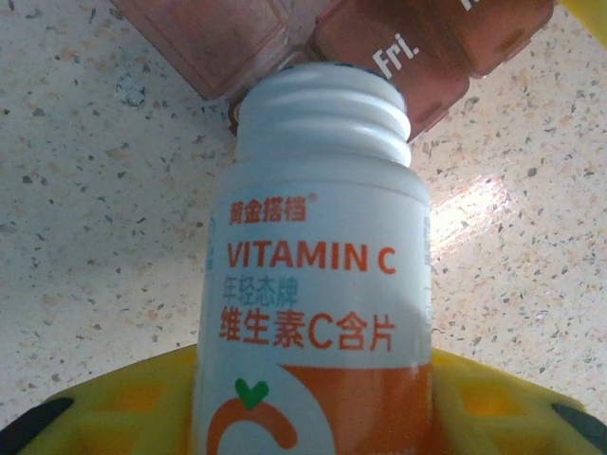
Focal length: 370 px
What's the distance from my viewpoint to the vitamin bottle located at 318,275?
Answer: 0.052 metres
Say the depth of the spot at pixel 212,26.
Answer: 0.077 metres
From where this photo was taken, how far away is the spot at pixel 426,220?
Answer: 0.065 metres
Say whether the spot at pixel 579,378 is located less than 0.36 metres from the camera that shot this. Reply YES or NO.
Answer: YES
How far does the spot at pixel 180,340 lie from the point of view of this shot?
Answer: 0.130 metres
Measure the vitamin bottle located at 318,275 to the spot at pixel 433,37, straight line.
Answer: 0.075 metres
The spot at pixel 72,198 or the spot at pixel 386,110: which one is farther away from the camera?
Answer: the spot at pixel 72,198
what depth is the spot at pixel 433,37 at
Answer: 0.093 metres
